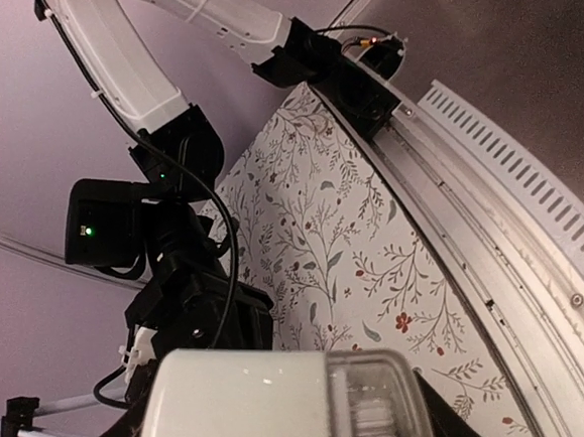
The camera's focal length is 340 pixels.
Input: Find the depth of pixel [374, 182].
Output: 39.3 cm
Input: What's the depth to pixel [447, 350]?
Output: 26.2 cm
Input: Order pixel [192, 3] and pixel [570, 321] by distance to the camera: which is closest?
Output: pixel [570, 321]
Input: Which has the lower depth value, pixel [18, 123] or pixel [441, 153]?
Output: pixel [441, 153]
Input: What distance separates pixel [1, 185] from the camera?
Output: 60.9 cm
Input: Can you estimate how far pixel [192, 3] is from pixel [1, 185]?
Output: 67.3 cm
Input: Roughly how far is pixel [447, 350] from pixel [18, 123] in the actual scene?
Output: 81.2 cm
